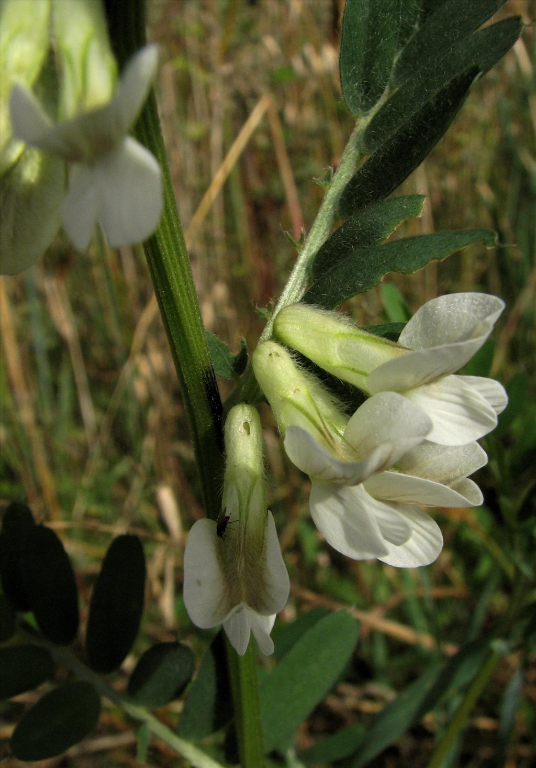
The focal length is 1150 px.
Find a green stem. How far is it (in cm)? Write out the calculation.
Pixel: (308, 251)
Edges: (230, 408), (381, 101)
Span in pixels = sqrt((381 - 230)^2 + (408 - 101)^2) = 342 px
Physical span ≈ 3.5 cm
Distance = focal length * physical span / span in pixels = 1150 * 3.5 / 342 = 11.8 cm
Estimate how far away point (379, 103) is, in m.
0.119
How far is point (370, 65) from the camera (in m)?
0.119
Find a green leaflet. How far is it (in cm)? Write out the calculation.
Pixel: (386, 262)
Edges: (304, 296), (488, 230)
Span in pixels = sqrt((488 - 304)^2 + (296 - 230)^2) = 195 px
Physical span ≈ 1.9 cm
Distance = focal length * physical span / span in pixels = 1150 * 1.9 / 195 = 11.2 cm
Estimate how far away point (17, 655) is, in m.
0.135
